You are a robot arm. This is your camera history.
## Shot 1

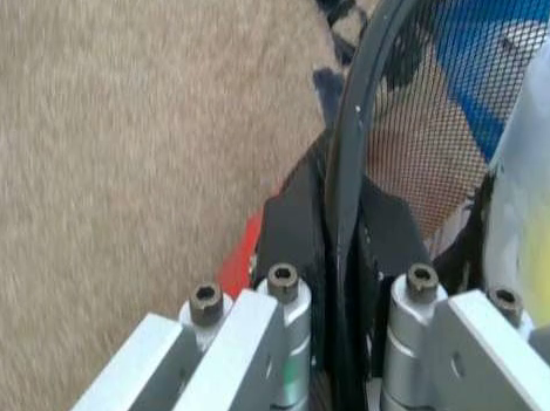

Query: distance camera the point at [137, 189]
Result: 0.333 m
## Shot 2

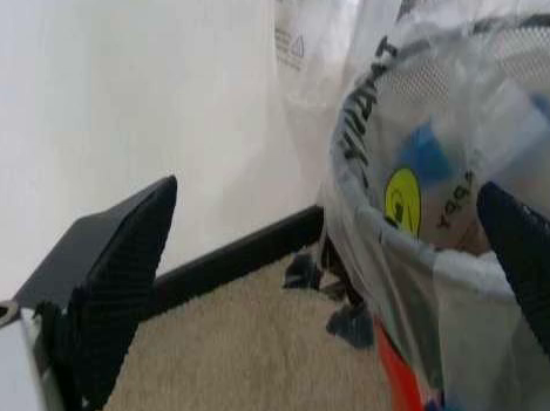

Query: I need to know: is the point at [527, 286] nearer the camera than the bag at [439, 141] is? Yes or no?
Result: yes
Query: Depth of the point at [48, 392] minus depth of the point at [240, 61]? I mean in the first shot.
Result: -0.097 m
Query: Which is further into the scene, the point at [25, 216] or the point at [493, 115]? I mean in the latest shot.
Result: the point at [25, 216]
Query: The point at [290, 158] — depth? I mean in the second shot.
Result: 0.524 m
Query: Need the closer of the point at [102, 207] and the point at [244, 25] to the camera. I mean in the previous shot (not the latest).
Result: the point at [102, 207]
